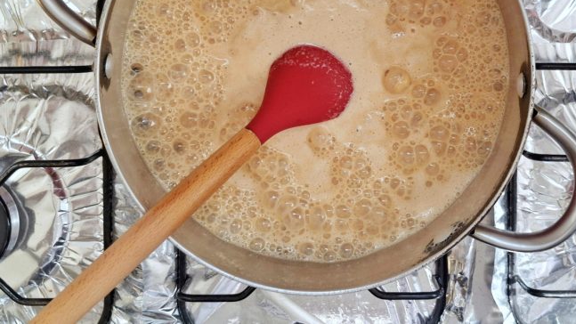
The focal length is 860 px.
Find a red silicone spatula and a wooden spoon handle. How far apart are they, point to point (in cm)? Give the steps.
Red silicone spatula: at (280, 109), depth ≈ 55.2 cm
Wooden spoon handle: at (150, 231), depth ≈ 49.9 cm
Gap in the image plane ≈ 10.1 cm
Depth gap = 55.2 - 49.9 = 5.3 cm
Straight-line distance = sqrt(gap in the image plane^2 + depth gap^2) = sqrt(10.1^2 + 5.3^2) = 11.4 cm
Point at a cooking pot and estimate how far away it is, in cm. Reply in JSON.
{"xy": [281, 267], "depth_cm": 59.7}
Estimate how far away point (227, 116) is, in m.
0.587
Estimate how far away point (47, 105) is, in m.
0.645
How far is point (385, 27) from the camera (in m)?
0.579
